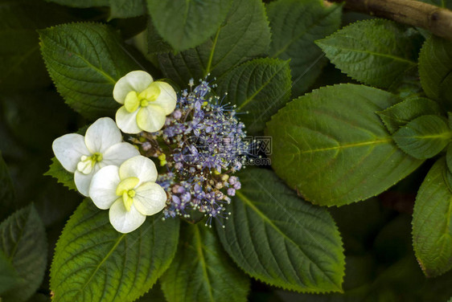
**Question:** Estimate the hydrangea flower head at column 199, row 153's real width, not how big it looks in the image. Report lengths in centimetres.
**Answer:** 7.9 centimeters

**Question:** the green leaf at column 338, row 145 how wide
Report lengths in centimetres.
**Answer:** 7.1 centimeters

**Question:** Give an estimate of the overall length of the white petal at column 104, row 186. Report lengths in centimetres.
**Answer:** 2.3 centimeters

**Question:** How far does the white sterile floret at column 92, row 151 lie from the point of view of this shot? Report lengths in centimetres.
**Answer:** 35.8 centimeters

